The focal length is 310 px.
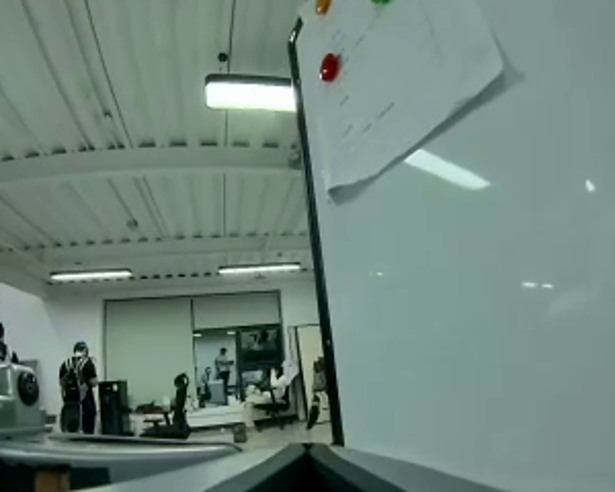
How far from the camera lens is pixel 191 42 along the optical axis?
5.127ft

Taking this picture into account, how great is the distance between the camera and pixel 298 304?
4458 mm

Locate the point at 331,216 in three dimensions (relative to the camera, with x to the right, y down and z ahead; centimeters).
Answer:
(2.4, -3.1, 32.3)

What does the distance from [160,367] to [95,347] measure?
0.99 metres

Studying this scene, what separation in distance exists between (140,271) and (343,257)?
422.4 cm

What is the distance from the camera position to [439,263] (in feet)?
0.60

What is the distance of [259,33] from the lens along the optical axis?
1.59 m

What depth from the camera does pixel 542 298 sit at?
0.12m

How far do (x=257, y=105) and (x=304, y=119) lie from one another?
4.671 feet

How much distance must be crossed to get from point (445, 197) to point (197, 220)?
3617 mm

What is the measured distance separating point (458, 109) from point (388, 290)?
0.13 meters

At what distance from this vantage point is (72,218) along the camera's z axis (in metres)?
2.94

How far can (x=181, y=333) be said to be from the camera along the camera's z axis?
13.260 feet

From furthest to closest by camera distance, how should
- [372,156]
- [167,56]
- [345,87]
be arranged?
[167,56] → [345,87] → [372,156]

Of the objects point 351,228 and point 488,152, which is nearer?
point 488,152

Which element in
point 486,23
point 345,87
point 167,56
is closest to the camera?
point 486,23

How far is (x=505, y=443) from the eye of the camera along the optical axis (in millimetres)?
125

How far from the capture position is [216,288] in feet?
13.95

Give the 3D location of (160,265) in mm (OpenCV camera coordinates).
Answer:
(-1905, 217, 3854)

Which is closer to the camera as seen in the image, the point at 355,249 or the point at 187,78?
the point at 355,249

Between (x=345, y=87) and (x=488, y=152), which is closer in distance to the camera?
(x=488, y=152)

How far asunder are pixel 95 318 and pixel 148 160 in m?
2.88

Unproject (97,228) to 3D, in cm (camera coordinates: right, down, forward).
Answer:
(-241.2, -26.2, 325.3)
